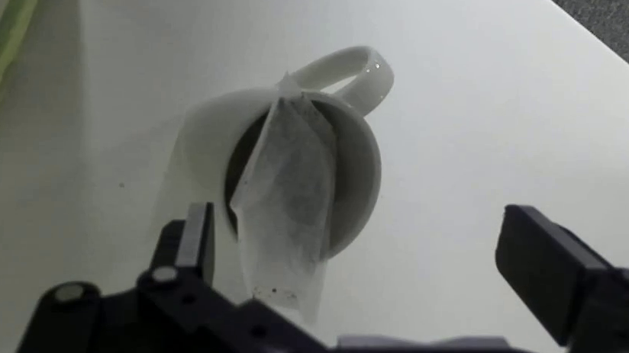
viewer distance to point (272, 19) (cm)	30.5
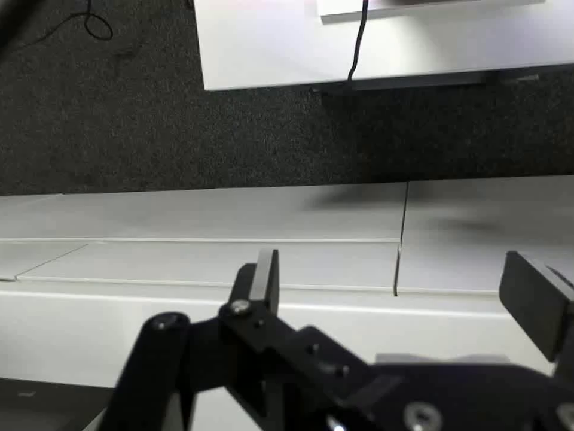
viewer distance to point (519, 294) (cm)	15.0
